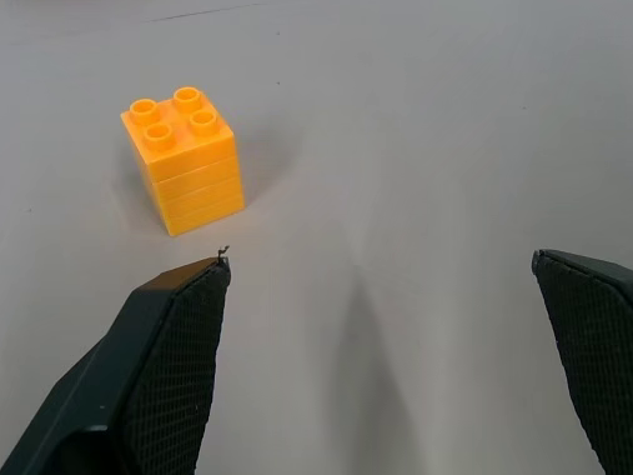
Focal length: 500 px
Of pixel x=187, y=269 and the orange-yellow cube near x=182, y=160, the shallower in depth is pixel x=187, y=269.
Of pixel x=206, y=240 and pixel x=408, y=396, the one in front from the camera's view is pixel x=408, y=396.
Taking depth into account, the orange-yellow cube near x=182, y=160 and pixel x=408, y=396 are eleven centimetres apart.
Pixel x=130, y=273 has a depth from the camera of nineteen centimetres.
